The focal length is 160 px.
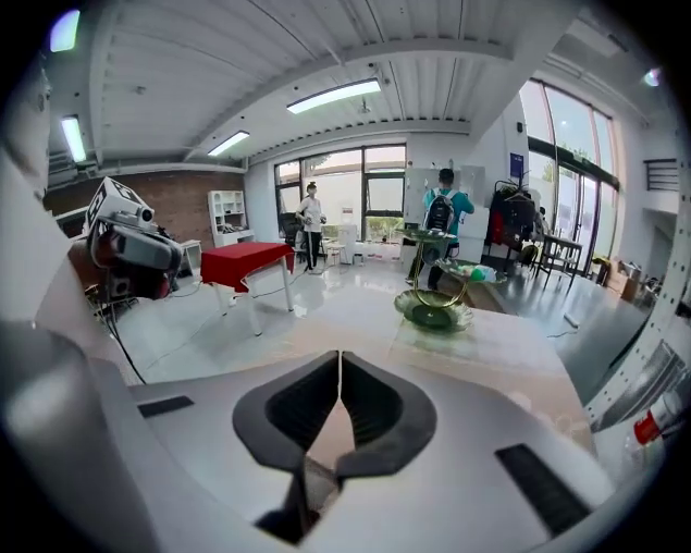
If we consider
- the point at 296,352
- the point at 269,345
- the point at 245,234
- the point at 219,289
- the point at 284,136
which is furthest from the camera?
the point at 245,234

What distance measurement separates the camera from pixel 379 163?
3.111 metres

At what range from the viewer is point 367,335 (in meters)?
0.436

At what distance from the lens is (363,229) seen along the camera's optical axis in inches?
148.34

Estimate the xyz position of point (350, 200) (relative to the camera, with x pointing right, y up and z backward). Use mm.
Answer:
(115, 1576, -3241)

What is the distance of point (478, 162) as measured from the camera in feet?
6.832

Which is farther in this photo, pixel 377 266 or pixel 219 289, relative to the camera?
pixel 377 266

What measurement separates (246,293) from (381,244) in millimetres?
2710

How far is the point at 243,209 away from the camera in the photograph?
13.921ft

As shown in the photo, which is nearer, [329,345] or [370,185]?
[329,345]

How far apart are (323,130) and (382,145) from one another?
1298 mm

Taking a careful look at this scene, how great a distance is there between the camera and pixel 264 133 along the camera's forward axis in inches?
100.19

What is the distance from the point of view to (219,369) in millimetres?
1039

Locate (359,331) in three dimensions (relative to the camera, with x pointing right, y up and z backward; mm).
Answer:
(40, -156, -454)

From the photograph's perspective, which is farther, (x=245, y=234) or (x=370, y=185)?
(x=245, y=234)

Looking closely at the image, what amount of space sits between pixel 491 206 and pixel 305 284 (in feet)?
11.573

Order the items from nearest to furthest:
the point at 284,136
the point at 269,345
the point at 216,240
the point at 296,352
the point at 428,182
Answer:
1. the point at 296,352
2. the point at 269,345
3. the point at 428,182
4. the point at 284,136
5. the point at 216,240

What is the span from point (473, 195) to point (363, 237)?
242.7 cm

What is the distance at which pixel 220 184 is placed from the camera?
3522 millimetres

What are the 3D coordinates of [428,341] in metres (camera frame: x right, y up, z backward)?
(0.222, -0.175, -0.401)

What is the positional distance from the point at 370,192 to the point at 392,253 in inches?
58.12

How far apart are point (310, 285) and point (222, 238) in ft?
9.725

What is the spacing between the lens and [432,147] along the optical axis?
2326 mm
